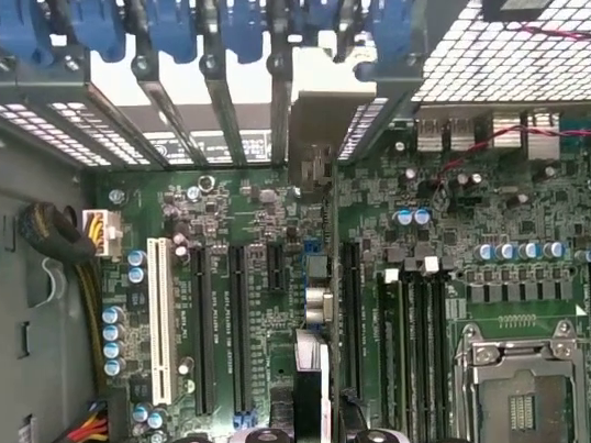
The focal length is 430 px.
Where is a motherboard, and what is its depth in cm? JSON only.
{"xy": [460, 313], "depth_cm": 24.5}
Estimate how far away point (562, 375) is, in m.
0.244
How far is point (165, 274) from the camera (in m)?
0.226
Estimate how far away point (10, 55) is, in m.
0.125
